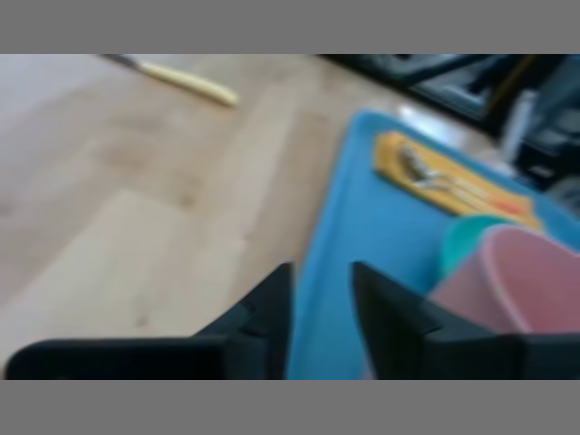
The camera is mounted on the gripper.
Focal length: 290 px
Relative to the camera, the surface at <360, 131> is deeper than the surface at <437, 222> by 0.085 metres.
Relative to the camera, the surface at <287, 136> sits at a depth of 0.326 metres.
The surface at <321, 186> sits 0.281 metres from the camera.
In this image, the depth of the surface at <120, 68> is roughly 0.299 metres.
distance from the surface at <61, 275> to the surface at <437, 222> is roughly 0.316 metres
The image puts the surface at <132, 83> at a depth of 0.290 metres.
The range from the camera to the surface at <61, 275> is 0.140 metres.
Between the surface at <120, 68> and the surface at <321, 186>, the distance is 0.240 metres.
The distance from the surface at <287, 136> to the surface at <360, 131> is 0.121 metres.
